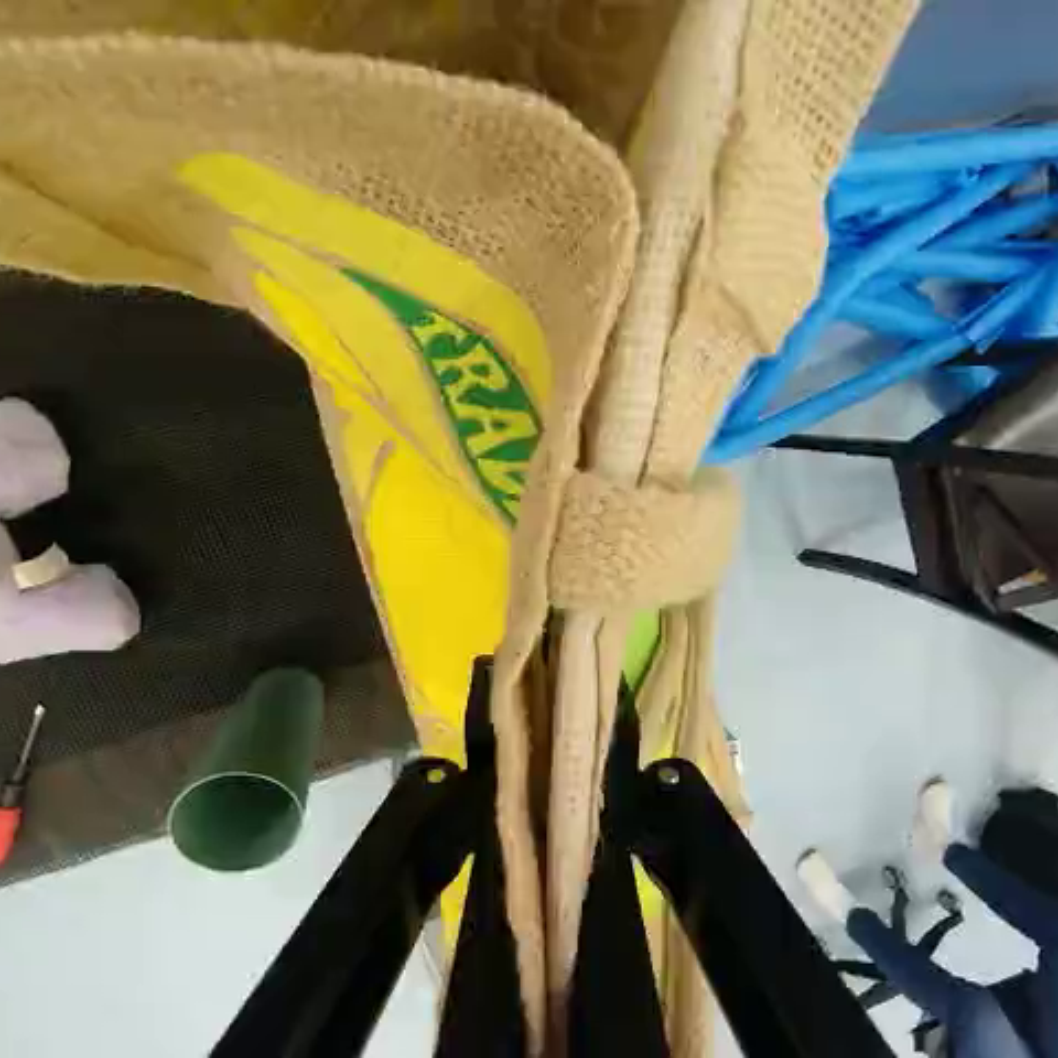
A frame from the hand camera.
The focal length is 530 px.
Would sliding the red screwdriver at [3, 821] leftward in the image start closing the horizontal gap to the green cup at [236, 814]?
no
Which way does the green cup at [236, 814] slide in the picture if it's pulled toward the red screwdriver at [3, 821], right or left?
left
